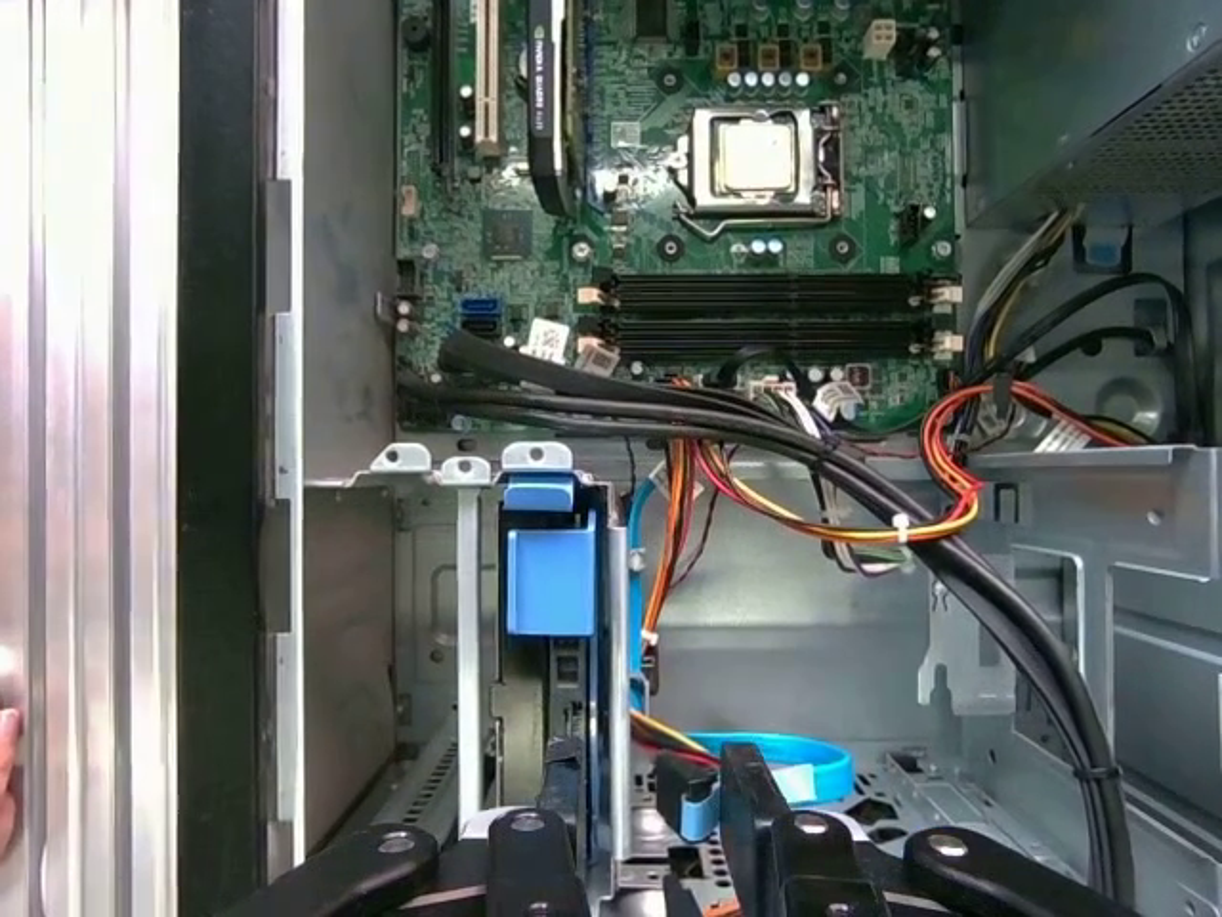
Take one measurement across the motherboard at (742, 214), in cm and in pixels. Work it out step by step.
Real size ≈ 24.5 cm
Edges: (396, 214), (953, 214)
Size in the image = 953 − 396 = 557 px
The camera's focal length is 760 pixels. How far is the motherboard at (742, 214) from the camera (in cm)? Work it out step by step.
Depth = focal length × real size / size in the image = 760 × 24.5 / 557 = 33.4 cm
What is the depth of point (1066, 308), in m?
0.308
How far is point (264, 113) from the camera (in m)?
0.177
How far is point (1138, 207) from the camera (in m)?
0.314
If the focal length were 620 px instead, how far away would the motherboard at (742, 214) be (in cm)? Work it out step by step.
Depth = focal length × real size / size in the image = 620 × 24.5 / 557 = 27.3 cm
